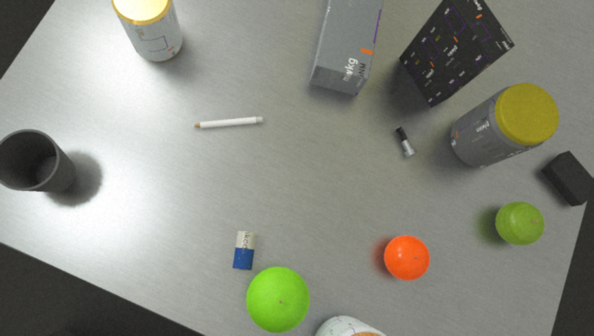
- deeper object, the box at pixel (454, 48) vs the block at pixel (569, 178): The block.
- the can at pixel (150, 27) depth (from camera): 21.6 in.
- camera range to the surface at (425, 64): 25.0 in.
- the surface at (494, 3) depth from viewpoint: 28.9 in.
